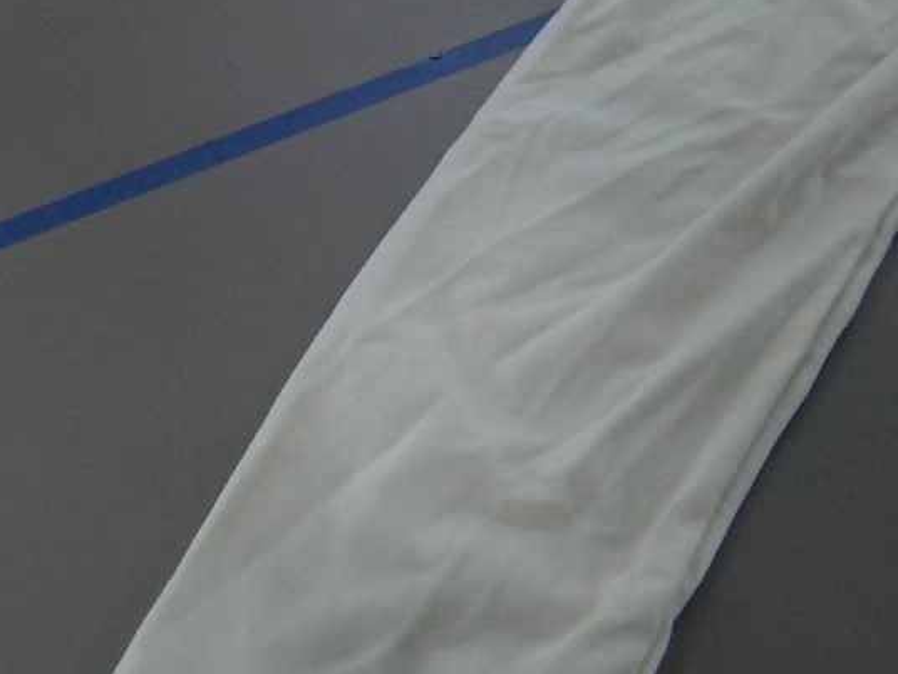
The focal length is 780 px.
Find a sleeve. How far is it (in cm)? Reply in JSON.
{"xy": [446, 560], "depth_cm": 18.1}
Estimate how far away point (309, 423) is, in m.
0.198
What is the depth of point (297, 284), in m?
0.220
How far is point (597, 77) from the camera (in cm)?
24.2
